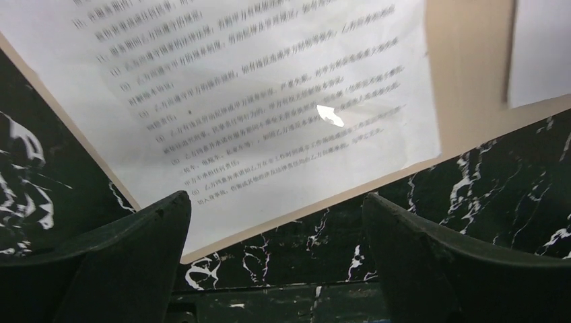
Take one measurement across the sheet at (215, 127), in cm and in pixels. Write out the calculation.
Real size ~ 22.9 cm
Edge pixels: (78, 127), (435, 127)
Size in pixels = 435 - 78 = 357 px
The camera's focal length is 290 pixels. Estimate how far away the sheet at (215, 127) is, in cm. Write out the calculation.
Depth = focal length * real size / size in pixels = 290 * 22.9 / 357 = 18.6 cm
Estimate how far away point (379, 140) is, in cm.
20.0
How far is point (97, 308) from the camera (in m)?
0.074
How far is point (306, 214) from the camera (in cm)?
22.5
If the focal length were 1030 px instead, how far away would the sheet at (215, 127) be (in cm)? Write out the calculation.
Depth = focal length * real size / size in pixels = 1030 * 22.9 / 357 = 66.1 cm
